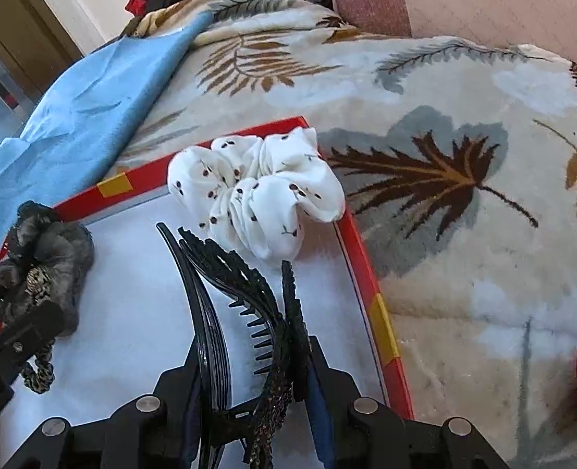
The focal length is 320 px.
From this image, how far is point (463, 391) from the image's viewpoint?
0.354ft

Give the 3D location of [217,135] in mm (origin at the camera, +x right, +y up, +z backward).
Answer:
(-56, 81, -245)

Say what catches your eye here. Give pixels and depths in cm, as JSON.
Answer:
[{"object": "white cherry-print scrunchie", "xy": [259, 188], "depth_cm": 13.7}, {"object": "plush leaf-patterned blanket", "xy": [441, 110], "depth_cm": 20.6}]

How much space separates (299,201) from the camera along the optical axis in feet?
0.425

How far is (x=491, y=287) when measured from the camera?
0.128m

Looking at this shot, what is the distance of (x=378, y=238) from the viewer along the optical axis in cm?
16.0

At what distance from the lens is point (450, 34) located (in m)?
0.305

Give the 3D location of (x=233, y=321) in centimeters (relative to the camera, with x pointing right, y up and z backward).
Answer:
(-2.6, -4.1, -14.6)

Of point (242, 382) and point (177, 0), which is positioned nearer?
point (242, 382)

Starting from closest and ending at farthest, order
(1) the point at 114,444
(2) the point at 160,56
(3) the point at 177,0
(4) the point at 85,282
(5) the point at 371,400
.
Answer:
(1) the point at 114,444 → (5) the point at 371,400 → (4) the point at 85,282 → (2) the point at 160,56 → (3) the point at 177,0

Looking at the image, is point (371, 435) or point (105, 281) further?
point (105, 281)

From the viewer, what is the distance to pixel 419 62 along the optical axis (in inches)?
9.93

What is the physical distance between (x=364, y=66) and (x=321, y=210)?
20.1 cm

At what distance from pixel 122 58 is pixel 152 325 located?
1.467ft

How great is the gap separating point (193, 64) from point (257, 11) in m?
0.131

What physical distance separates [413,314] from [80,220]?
0.229m

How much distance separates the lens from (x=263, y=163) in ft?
0.506

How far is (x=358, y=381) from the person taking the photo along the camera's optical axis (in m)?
0.119
